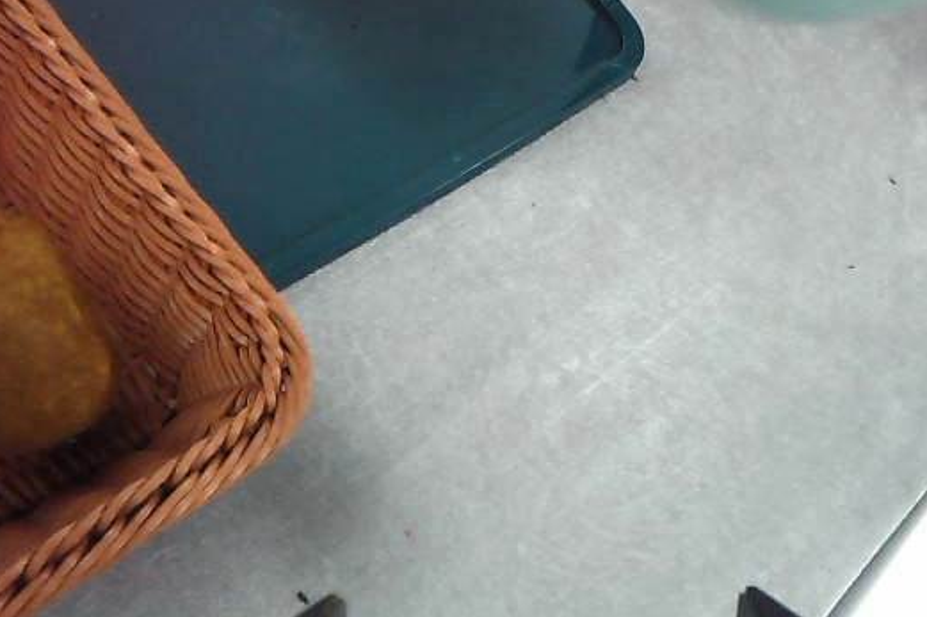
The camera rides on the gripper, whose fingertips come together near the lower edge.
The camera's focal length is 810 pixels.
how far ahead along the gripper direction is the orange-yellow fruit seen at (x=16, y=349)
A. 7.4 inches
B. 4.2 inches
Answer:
B
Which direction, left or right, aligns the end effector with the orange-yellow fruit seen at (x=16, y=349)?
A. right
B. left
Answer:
B
